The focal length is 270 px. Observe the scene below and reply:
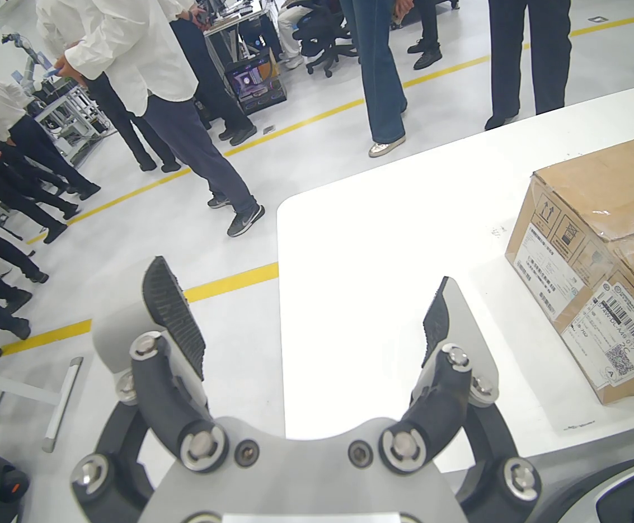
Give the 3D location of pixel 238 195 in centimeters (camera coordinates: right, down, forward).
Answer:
(-38.3, -32.0, 128.5)

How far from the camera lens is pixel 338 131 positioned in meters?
1.73

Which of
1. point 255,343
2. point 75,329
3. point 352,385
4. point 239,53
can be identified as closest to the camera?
point 352,385

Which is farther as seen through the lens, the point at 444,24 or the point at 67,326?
the point at 444,24

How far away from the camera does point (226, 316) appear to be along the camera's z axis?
3.723 feet

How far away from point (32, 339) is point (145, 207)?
103.3cm

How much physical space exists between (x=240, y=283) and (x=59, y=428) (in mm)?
999

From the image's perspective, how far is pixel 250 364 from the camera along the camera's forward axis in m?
0.98

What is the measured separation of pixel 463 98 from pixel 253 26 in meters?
1.90

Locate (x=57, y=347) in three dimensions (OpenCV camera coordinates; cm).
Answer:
(-138.1, 45.8, 128.6)

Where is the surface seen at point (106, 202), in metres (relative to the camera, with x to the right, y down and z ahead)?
(-1.712, -0.484, 2.054)

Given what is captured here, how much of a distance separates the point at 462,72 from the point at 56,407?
2.94 metres

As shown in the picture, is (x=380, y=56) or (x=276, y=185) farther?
(x=276, y=185)

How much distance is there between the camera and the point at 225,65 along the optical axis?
7.316ft

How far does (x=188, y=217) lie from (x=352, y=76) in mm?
1710

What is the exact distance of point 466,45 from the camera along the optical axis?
1971 mm

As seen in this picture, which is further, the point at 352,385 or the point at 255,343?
the point at 255,343

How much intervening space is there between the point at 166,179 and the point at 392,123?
165.8 centimetres

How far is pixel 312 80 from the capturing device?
7.564 feet

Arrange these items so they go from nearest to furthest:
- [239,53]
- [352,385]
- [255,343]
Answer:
[352,385] → [255,343] → [239,53]

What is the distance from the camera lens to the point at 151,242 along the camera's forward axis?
158.5 centimetres

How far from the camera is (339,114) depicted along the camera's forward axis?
183.6 centimetres

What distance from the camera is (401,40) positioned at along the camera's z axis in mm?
2310
